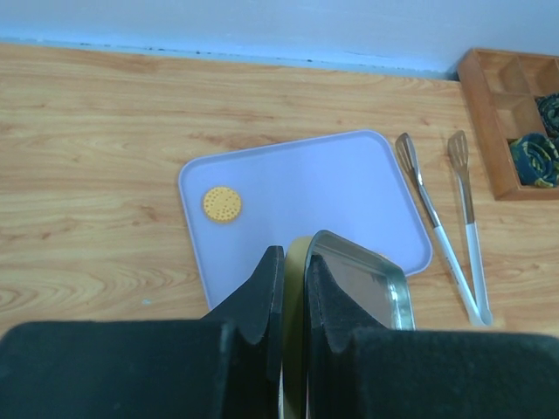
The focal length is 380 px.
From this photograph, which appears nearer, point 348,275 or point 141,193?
point 348,275

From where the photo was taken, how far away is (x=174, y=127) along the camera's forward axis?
51.5cm

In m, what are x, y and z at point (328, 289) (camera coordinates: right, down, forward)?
(0.013, 0.022, 0.101)

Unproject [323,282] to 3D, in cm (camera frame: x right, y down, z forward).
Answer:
(1.3, 2.1, 10.7)

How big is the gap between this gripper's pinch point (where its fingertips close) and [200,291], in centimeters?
32.3

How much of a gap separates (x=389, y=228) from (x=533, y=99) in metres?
0.349

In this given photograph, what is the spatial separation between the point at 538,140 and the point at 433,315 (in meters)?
0.320

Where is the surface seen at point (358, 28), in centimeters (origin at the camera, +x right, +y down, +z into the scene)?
(12.0, -27.4, 56.5)

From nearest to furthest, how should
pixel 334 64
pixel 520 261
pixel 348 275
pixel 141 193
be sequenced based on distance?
1. pixel 348 275
2. pixel 141 193
3. pixel 520 261
4. pixel 334 64

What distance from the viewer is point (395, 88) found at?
61.5cm

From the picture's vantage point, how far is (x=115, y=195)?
0.468 m

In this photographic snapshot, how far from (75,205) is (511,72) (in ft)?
2.369

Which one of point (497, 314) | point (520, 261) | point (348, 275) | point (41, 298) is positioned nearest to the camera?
point (348, 275)

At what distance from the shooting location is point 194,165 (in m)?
0.496

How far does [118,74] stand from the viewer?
528 millimetres

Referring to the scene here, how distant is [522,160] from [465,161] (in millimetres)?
81

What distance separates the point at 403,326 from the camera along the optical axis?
267mm

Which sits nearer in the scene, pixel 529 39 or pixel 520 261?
pixel 520 261

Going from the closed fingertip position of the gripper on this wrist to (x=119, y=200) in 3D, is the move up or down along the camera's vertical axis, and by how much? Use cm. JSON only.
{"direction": "up", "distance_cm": 3.1}

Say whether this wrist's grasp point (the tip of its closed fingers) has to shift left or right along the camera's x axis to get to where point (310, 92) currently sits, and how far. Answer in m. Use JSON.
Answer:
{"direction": "right", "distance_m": 0.041}

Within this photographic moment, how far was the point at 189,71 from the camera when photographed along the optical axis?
0.552 m

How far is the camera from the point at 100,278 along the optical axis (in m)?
0.432

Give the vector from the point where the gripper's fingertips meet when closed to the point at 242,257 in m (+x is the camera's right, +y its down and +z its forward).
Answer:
(-0.052, 0.040, 0.317)

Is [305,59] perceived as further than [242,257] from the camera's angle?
Yes

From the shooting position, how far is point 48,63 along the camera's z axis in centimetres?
51.4

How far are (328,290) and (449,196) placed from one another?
1.718ft

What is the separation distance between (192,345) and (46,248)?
0.474m
